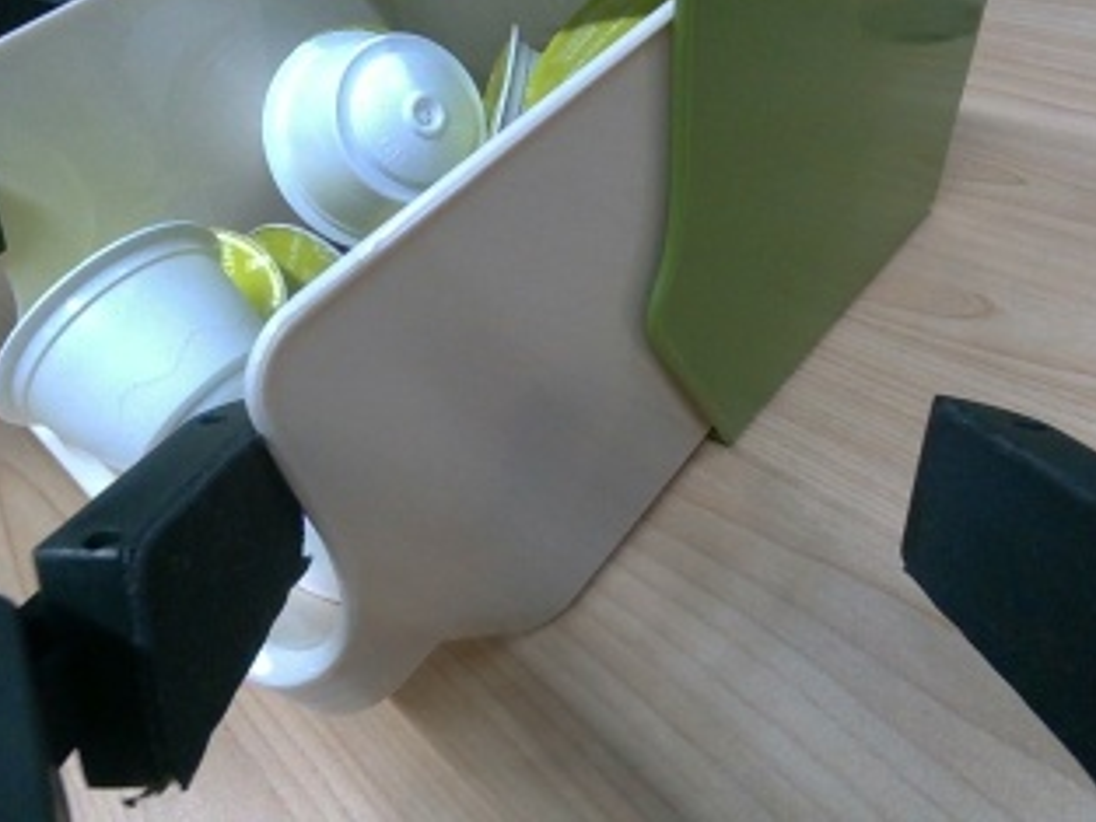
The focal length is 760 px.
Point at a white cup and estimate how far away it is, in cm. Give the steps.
Location: (124, 355)
Edge pixels: (11, 422), (228, 287)
Apparent span = √((228 − 11)² + (422 − 287)²) = 256 px
True span ≈ 5.4 cm
Depth = focal length × true span / apparent span = 760 × 5.4 / 256 = 16.0 cm
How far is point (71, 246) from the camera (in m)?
0.18
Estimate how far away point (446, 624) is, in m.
0.13
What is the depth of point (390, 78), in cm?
17.1
